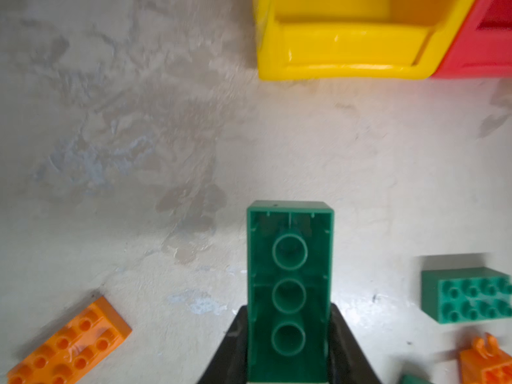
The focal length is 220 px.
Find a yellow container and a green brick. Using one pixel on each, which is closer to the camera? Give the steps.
Yellow container: pixel (319, 38), depth ≈ 12.8 cm
Green brick: pixel (464, 294), depth ≈ 16.6 cm
Compare the depths: 12.8 < 16.6
Answer: yellow container
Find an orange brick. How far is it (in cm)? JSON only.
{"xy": [95, 332], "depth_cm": 14.4}
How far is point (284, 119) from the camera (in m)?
0.168
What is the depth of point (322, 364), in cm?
8.4
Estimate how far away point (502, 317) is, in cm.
17.0
